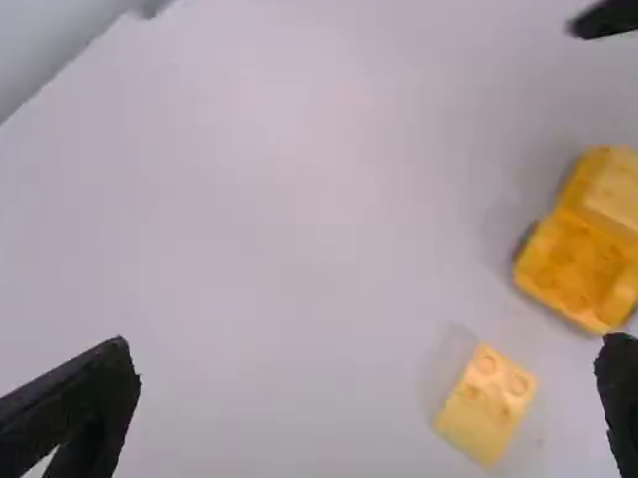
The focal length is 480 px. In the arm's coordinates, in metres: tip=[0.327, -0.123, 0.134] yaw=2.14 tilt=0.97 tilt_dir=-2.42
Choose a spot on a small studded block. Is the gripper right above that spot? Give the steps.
Small studded block: pixel (489, 405)
Going straight down, the gripper lands at: (439, 410)
Error right in the image ≈ 0.023 m
Error up in the image ≈ 0.001 m
Image right, in the arm's axes = (cos(yaw), sin(yaw)) = (cos(2.14), sin(2.14)) = (-0.539, 0.842)
Image up, in the arm's axes = (-sin(yaw), cos(yaw)) = (-0.842, -0.539)
Move = error right × image right + error up × image up = 0.023 × (-0.539, 0.842) + 0.001 × (-0.842, -0.539) = (-0.013, 0.019) m
Goal = tip + move = (0.327, -0.123) + (-0.013, 0.019) = (0.314, -0.104) m
Length of the move = √((-0.013)² + 0.019²) = 0.023 m
Lined up (within 0.02 m)? 0.023 ≥ 0.02, so no
